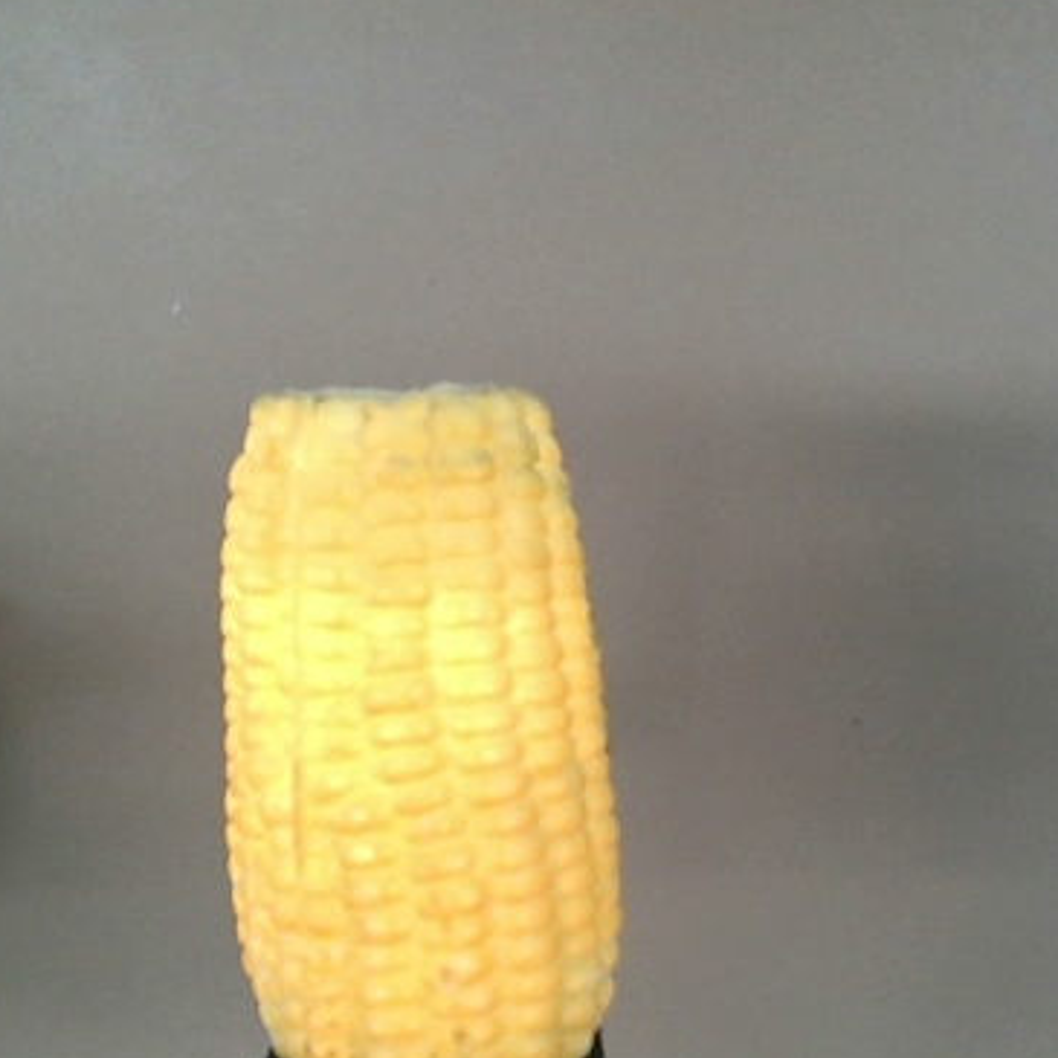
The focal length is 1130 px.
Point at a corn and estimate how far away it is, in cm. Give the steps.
Location: (421, 833)
Opposite edges: (233, 880), (615, 865)
Size in the image = √((615 - 233)² + (880 - 865)²) = 382 px
True size ≈ 4.3 cm
Distance from the camera = focal length · true size / size in the image = 1130 · 4.3 / 382 = 12.7 cm
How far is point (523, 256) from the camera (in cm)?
36.7
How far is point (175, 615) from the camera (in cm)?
41.0
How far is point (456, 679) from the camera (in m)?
0.12
